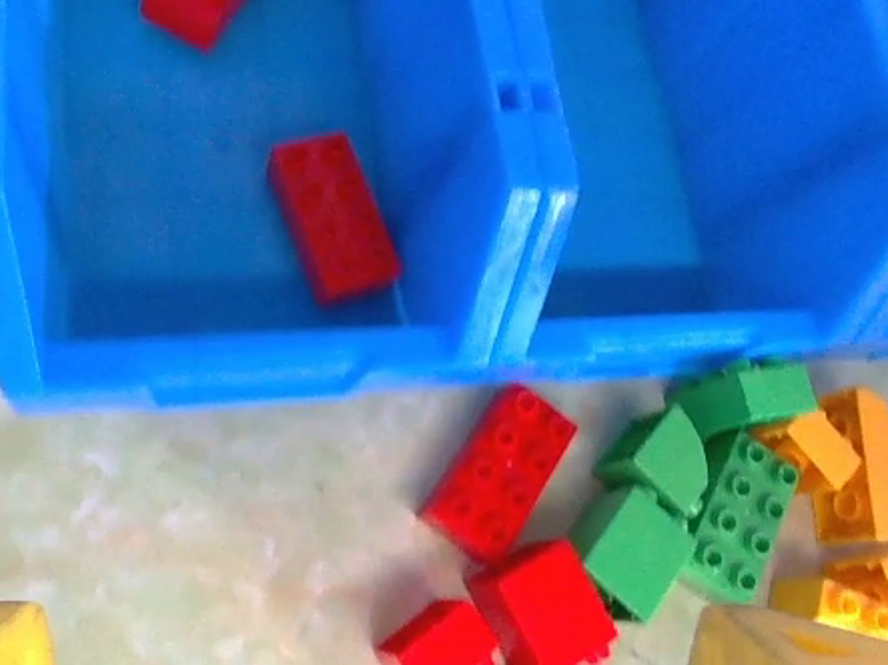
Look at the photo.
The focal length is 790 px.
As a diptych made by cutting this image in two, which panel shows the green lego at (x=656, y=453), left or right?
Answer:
right
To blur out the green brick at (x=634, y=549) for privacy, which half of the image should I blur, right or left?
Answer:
right
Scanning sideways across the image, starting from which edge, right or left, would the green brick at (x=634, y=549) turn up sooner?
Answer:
right
